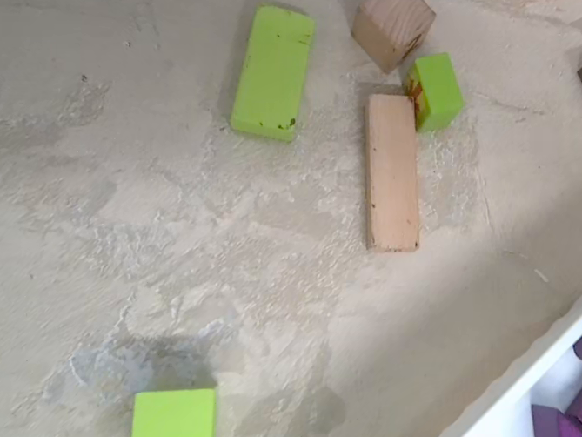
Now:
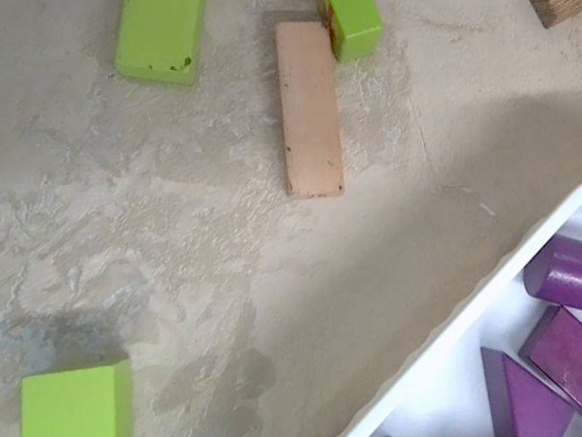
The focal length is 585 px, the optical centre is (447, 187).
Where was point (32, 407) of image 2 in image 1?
[140, 423]
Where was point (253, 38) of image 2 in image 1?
[345, 105]
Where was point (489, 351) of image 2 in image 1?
[542, 408]
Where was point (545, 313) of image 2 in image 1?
out of view
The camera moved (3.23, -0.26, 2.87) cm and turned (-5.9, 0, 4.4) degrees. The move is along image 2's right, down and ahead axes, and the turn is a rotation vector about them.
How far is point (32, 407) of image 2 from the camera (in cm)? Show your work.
In image 1: (140, 423)
Lens distortion: small, but non-square pixels can throw off triangulation
Estimated depth ≈ 20.0 cm
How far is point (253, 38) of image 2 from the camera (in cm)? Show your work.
In image 1: (345, 105)
Lens distortion: small, but non-square pixels can throw off triangulation
Estimated depth ≈ 26.9 cm
